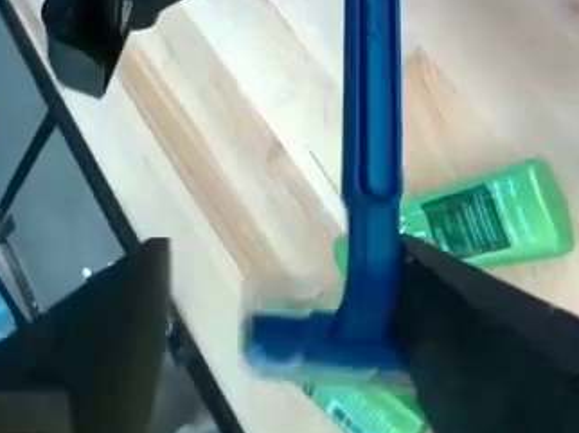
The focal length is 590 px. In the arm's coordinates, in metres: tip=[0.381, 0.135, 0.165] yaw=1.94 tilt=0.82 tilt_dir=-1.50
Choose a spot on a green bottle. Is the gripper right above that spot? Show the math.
Green bottle: at (495, 218)
Where the gripper would land: (572, 175)
Offset right in the picture ≈ -0.018 m
Offset up in the picture ≈ -0.016 m
Picture right, in the arm's axes = (cos(yaw), sin(yaw)) = (cos(1.94), sin(1.94)) = (-0.361, 0.933)
Picture up, in the arm's axes = (-sin(yaw), cos(yaw)) = (-0.933, -0.361)
Move = offset right × picture right + offset up × picture up = -0.018 × (-0.361, 0.933) + (-0.016) × (-0.933, -0.361) = (0.021, -0.011) m
New position = tip + move = (0.381, 0.135) + (0.021, -0.011) = (0.402, 0.124) m
Length of the move = √(0.021² + (-0.011)²) = 0.024 m
Lined up (within 0.02 m)? 0.024 ≥ 0.02, so no
